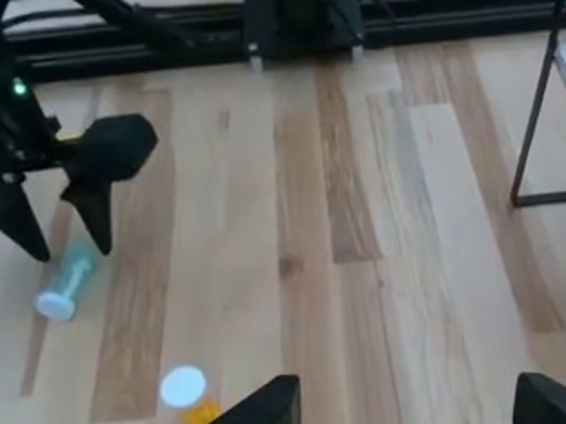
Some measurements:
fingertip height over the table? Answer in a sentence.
The drop is 26.8 centimeters.
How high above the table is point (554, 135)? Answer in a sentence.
Its height is 0.0 centimeters.
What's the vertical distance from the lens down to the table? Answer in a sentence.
It's 36.9 centimeters up.
